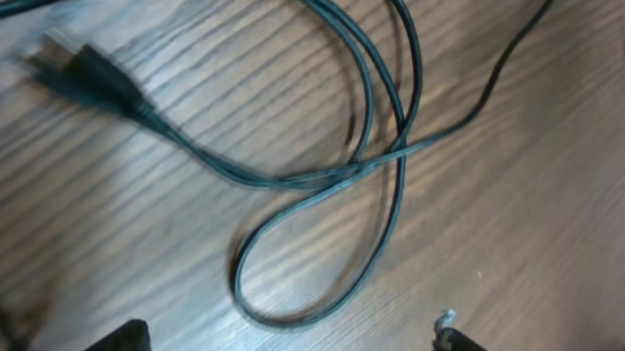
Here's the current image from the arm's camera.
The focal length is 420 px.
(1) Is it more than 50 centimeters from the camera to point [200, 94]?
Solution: No.
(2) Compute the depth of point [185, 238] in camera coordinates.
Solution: 20.4 centimeters.
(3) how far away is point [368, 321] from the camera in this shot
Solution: 26.5 centimeters.
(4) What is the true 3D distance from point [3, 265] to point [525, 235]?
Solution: 33.5 centimeters.
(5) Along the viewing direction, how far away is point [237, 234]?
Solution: 21.7 centimeters.
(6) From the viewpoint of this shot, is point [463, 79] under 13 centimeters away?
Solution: No.
